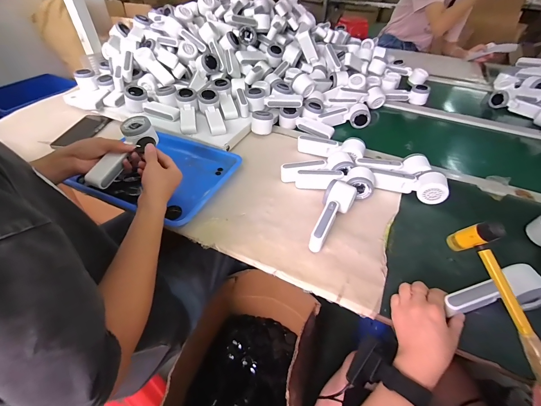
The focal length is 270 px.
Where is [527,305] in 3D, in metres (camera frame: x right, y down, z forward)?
(0.395, 0.158, 0.410)

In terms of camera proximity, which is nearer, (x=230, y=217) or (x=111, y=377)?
(x=111, y=377)

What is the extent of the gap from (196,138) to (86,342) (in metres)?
0.521

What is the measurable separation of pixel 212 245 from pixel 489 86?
4.117ft

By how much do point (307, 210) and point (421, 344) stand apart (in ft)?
0.966

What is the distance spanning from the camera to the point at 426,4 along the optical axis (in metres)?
1.263

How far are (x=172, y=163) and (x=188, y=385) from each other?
694 millimetres

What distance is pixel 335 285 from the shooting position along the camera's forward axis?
44.4cm

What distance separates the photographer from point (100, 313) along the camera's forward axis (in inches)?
11.21

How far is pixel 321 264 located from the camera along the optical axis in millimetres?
472

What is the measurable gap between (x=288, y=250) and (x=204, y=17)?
3.027ft

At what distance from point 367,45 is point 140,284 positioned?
1.186m

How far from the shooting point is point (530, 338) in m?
0.297

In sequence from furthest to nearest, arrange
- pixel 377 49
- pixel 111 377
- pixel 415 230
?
pixel 377 49 → pixel 415 230 → pixel 111 377

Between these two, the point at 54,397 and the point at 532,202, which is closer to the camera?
the point at 54,397

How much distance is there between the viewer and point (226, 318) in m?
0.970

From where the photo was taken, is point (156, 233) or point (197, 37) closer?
point (156, 233)

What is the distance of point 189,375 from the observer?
31.98 inches

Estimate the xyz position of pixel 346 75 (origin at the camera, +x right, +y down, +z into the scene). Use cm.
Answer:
(25.4, -42.7, 89.7)

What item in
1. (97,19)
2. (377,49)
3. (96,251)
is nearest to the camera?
(96,251)

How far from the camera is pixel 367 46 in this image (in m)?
1.079

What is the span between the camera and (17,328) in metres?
0.213

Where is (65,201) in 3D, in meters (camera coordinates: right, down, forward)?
(-0.263, -0.002, 0.343)
